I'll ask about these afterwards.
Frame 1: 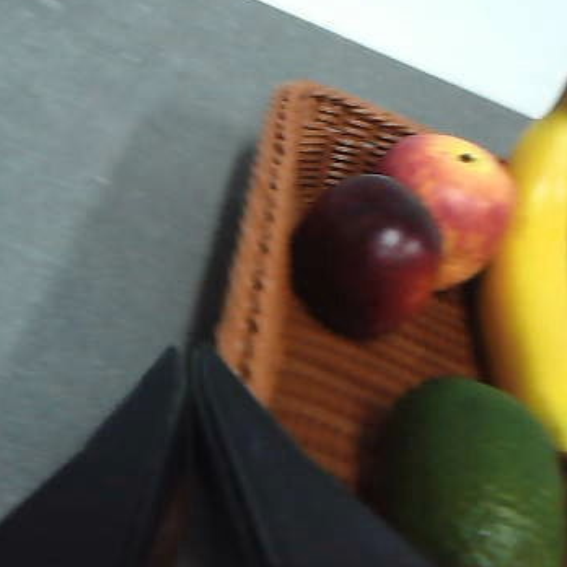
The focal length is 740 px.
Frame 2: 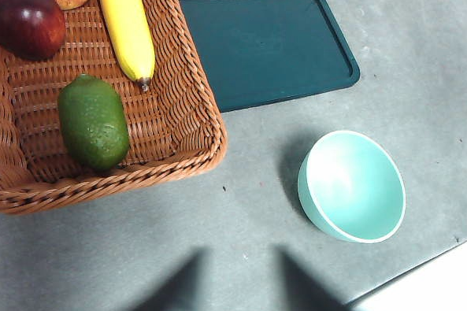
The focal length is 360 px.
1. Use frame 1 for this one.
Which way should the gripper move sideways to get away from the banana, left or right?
left
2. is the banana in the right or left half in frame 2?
left
